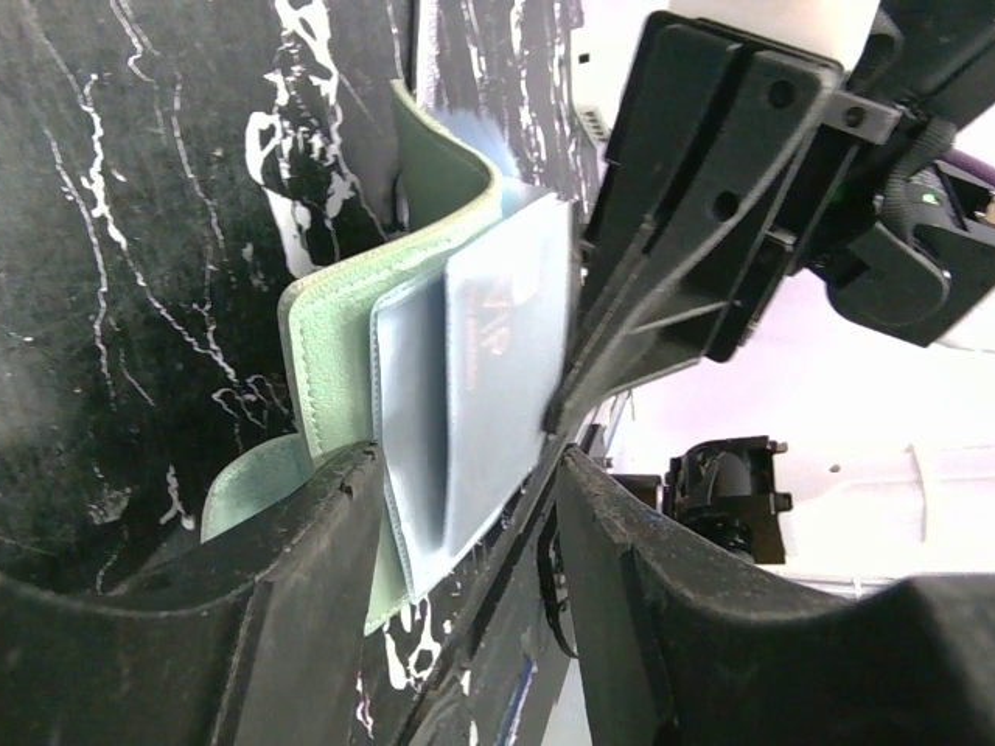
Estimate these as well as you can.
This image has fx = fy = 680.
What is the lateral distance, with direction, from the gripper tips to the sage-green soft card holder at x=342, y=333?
Left: 2.4 centimeters.

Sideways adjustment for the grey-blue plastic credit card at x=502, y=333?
Right: 0.8 centimeters.

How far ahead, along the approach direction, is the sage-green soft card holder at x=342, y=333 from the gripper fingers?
0.8 centimeters.

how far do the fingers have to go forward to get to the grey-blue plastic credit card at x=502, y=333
2.5 centimeters.

